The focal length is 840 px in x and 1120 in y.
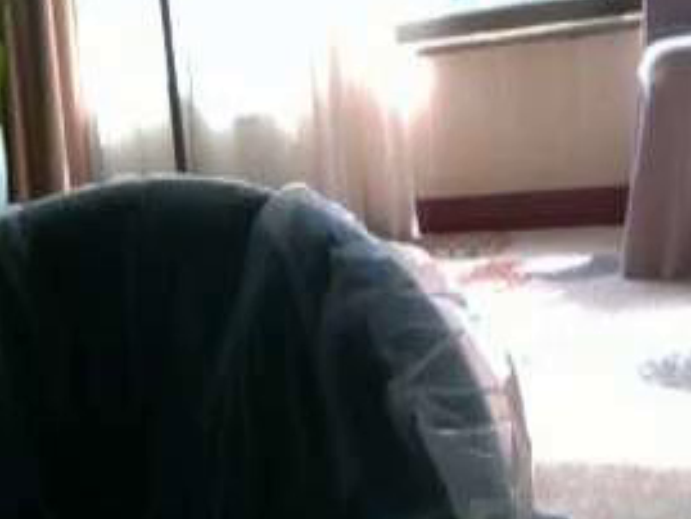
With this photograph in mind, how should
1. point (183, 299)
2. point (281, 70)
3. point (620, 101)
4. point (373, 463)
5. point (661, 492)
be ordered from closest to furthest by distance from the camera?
point (373, 463) → point (183, 299) → point (661, 492) → point (620, 101) → point (281, 70)

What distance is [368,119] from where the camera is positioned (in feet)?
9.149

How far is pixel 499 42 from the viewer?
2.646 m

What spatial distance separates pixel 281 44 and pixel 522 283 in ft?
3.927

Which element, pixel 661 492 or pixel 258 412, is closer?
pixel 258 412

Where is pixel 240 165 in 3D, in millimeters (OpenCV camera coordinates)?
(-357, -242, 2986)

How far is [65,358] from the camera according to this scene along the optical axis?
0.258 metres

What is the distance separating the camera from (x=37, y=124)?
124.27 inches

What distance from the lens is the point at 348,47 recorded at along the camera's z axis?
9.105 ft

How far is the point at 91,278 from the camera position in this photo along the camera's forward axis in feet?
0.862

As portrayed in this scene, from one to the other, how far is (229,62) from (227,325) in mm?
2845

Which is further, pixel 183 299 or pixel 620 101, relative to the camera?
pixel 620 101

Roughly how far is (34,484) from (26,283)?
0.044 meters

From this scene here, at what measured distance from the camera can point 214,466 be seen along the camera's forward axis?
246mm

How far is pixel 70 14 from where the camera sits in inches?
126.73

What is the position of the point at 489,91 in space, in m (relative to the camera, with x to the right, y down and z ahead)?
(0.468, -0.408, 2.687)

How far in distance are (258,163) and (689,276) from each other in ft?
5.080

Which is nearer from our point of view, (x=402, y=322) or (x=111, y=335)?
(x=402, y=322)

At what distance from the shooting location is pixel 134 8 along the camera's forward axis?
10.503 feet

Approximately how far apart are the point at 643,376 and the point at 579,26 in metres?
1.307

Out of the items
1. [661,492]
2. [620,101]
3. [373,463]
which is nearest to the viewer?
[373,463]

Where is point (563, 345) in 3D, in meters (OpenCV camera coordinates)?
(0.440, 0.131, 1.648)

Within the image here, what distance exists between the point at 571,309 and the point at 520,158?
2.917 ft
